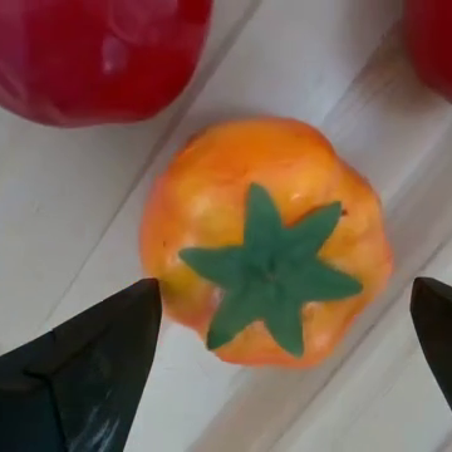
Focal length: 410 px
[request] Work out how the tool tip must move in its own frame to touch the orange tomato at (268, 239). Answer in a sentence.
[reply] That's 0.6 cm to the left, 1.8 cm up and 0.1 cm back.
